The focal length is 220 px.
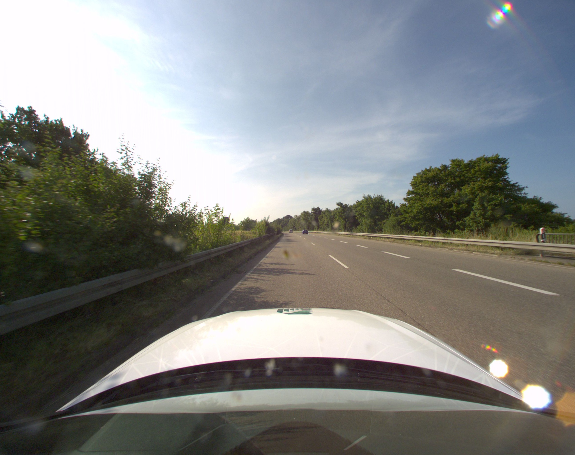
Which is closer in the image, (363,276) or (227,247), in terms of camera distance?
(363,276)

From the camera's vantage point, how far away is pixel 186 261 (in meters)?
5.25

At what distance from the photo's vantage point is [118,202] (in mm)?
4180

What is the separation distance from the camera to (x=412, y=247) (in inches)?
660

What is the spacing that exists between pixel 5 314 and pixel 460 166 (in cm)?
3281

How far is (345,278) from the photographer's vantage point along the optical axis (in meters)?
6.58

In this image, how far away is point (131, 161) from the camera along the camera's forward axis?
467cm

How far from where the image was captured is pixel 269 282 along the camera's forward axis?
6.39 m

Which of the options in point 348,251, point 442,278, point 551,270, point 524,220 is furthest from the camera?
point 524,220

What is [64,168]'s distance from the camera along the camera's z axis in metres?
20.1

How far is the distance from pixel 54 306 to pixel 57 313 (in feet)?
0.32

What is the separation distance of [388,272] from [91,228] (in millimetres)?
7757

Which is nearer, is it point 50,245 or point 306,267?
point 50,245

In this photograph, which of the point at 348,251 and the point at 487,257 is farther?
the point at 348,251

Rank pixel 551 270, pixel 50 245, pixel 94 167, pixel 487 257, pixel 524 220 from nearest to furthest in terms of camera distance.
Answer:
pixel 50 245 < pixel 94 167 < pixel 551 270 < pixel 487 257 < pixel 524 220

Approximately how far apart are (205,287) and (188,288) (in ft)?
1.45

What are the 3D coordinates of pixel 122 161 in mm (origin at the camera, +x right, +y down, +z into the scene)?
(-3582, -1353, 4548)

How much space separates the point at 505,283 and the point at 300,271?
5.80 m

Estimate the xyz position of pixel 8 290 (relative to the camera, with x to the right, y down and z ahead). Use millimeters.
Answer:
(-3098, 693, 2352)

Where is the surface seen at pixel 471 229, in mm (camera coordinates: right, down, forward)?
(15887, 280, 18981)

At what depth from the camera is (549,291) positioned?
199 inches

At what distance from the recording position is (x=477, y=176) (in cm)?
2299

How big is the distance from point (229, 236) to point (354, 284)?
6.79m
